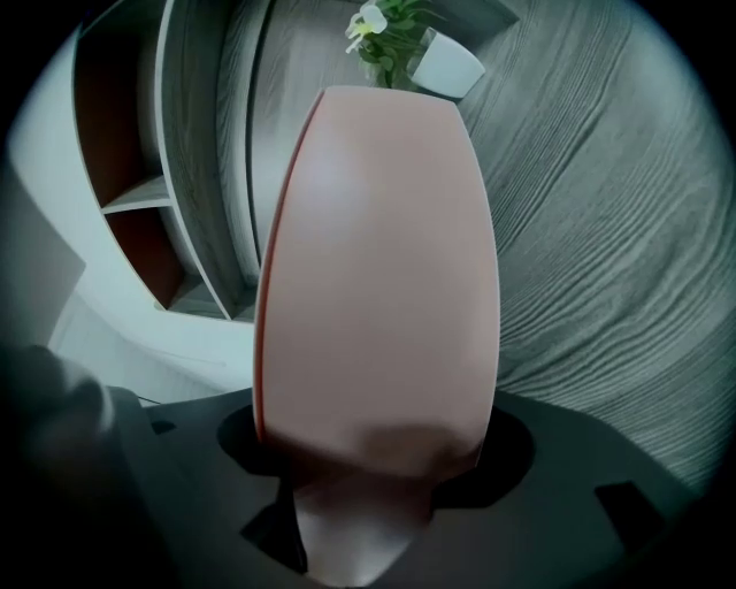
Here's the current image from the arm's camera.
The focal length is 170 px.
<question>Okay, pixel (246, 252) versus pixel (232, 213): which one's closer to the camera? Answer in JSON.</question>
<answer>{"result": "pixel (232, 213)"}</answer>
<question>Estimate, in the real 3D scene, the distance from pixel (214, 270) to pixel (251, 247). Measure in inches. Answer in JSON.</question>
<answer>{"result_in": 4.2}</answer>
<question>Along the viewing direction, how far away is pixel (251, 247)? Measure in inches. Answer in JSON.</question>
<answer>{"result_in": 13.8}</answer>
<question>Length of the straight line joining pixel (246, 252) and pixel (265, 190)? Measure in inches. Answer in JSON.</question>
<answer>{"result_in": 6.4}</answer>
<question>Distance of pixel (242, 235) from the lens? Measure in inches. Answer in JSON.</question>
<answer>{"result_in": 12.6}</answer>
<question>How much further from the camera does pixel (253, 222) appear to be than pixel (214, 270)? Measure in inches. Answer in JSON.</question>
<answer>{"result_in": 1.6}</answer>
